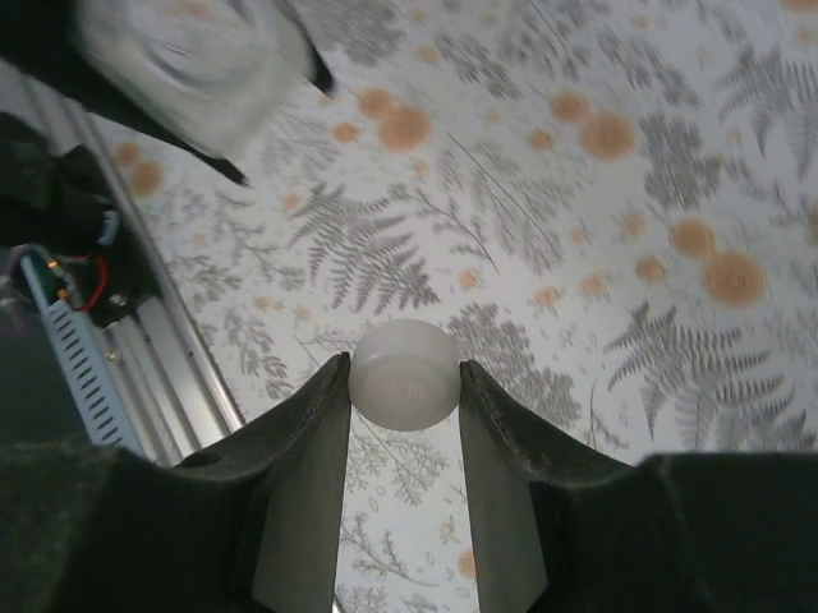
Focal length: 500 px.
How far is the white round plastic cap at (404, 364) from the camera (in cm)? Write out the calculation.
True size ~ 3.3 cm
Endpoints: (404, 319), (404, 431)
Size in the image = 431 - 319 = 112 px
Depth = focal length * true size / size in the image = 500 * 3.3 / 112 = 14.7 cm
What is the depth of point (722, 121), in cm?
39.1
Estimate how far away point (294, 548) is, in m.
0.074
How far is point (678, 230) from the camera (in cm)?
37.9
